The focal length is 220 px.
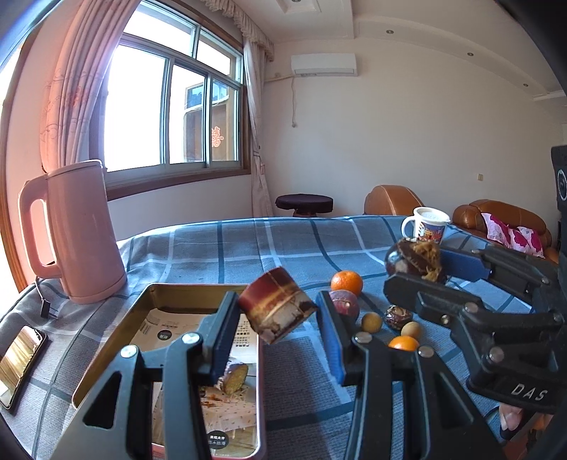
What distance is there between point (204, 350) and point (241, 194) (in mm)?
2331

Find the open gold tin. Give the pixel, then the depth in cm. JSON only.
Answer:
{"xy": [156, 294], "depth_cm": 25.2}

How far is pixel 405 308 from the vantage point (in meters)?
0.09

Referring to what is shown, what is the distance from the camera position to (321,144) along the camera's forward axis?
7.667 ft

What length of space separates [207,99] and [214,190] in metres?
0.86

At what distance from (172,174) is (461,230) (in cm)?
161.4

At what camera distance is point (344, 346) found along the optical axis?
73 mm

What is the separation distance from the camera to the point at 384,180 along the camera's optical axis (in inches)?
88.11

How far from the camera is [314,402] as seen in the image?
149 millimetres

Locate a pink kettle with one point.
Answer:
[82,234]

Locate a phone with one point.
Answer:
(21, 357)

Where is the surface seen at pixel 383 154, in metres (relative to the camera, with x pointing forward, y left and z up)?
(2.144, -1.230, 1.013)

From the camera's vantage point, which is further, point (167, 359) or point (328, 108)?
point (328, 108)

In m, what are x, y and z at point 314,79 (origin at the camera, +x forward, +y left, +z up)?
(2.068, -0.451, 1.997)

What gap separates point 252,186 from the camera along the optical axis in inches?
97.55

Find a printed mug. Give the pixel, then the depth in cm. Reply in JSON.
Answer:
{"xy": [427, 226], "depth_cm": 41.7}

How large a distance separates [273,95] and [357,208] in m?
1.78

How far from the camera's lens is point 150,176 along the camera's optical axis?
1.18 meters

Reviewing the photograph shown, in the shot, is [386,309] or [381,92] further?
[381,92]

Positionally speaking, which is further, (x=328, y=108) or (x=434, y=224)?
(x=328, y=108)

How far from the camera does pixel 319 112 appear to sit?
2209mm
